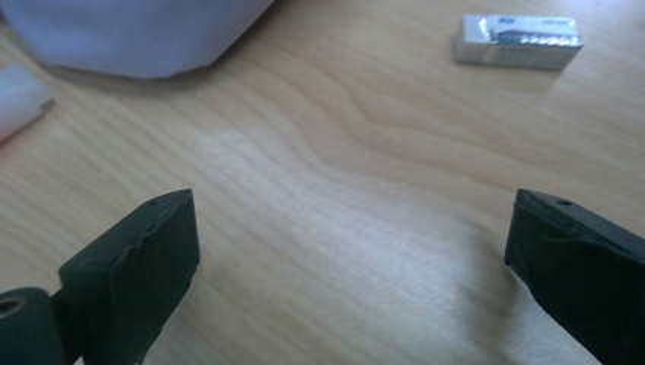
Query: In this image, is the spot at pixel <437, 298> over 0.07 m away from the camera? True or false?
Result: true
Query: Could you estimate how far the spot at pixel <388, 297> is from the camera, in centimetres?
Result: 9.7 cm
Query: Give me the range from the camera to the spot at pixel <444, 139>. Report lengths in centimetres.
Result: 12.1 cm
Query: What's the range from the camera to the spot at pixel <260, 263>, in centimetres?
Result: 10.3 cm
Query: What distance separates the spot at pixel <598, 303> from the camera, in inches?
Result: 2.4 in
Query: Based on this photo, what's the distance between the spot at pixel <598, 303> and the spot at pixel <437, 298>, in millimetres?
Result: 41 mm
